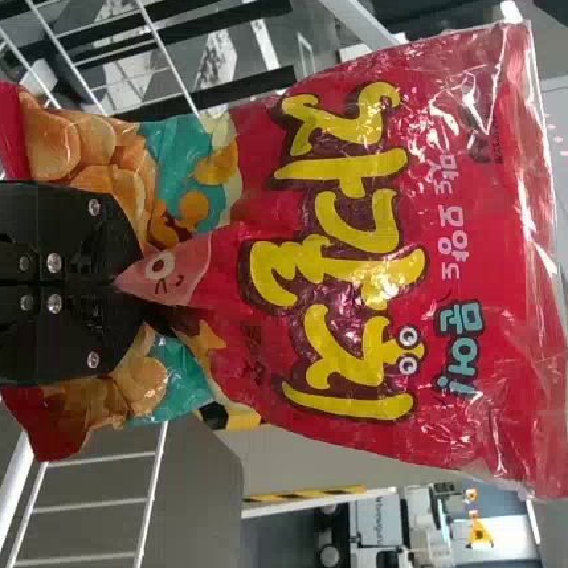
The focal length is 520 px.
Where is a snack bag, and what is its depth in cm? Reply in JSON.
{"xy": [374, 295], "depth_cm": 16.0}
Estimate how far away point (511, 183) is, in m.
0.16
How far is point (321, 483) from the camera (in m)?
1.96
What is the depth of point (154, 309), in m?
0.18
